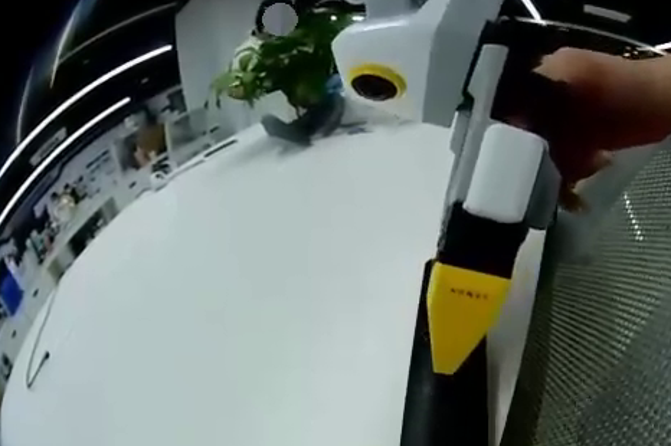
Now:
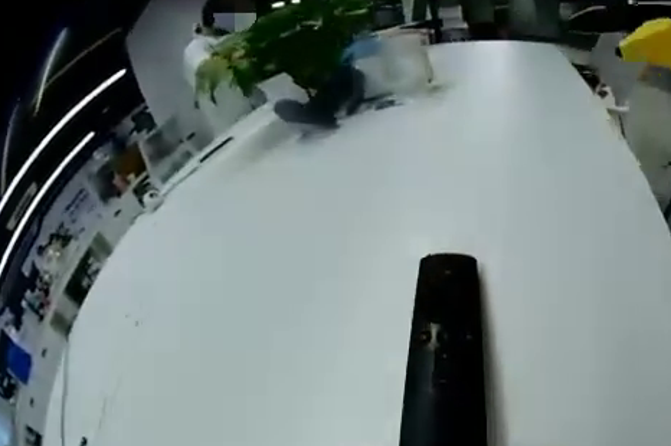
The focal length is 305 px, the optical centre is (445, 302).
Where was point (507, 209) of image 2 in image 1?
[379, 219]
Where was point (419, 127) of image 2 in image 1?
[365, 152]
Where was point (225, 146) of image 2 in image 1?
[229, 146]
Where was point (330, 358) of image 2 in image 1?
[204, 309]
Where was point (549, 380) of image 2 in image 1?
[323, 353]
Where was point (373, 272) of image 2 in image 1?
[258, 256]
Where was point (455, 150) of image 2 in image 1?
[376, 172]
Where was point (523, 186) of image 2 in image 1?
[408, 203]
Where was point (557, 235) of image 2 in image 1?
[407, 242]
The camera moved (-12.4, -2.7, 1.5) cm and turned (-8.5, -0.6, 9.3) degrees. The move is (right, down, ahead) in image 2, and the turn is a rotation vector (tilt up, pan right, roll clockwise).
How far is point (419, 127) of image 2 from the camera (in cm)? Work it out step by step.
Match in image 1: (365, 152)
Lens distortion: too large to triangulate
Depth by eye ≈ 36.7 cm
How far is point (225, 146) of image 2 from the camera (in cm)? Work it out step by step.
Match in image 1: (229, 146)
Lens distortion: too large to triangulate
Depth by eye ≈ 57.5 cm
